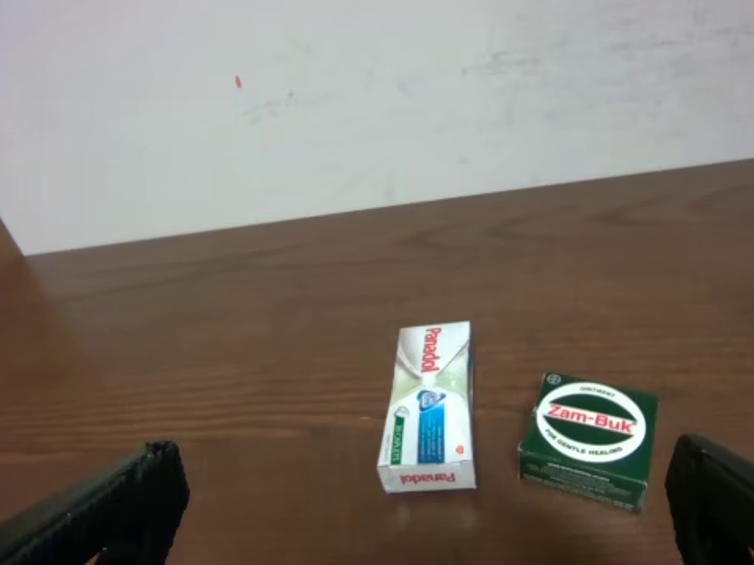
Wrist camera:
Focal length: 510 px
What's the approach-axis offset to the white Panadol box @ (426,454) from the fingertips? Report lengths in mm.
Along the tool axis, the white Panadol box @ (426,454) sits beyond the tool tip by 131 mm.
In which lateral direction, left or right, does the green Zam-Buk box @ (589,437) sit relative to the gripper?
With respect to the fingers, the green Zam-Buk box @ (589,437) is located on the right.
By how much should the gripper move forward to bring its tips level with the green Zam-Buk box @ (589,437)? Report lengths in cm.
In the pointing direction, the distance still to close between the jaws and the green Zam-Buk box @ (589,437) is 13.1 cm.
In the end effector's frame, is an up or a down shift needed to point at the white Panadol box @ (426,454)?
In the gripper frame, pointing straight at the white Panadol box @ (426,454) requires the gripper to move down.
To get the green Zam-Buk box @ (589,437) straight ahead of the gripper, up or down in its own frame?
In the gripper frame, the vertical direction toward the green Zam-Buk box @ (589,437) is down.
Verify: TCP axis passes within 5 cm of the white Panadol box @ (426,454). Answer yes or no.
No.
